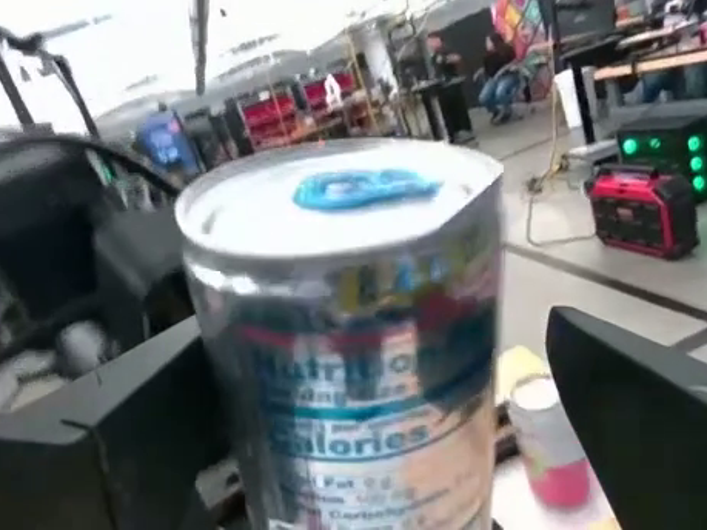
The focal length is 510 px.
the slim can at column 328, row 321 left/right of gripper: left
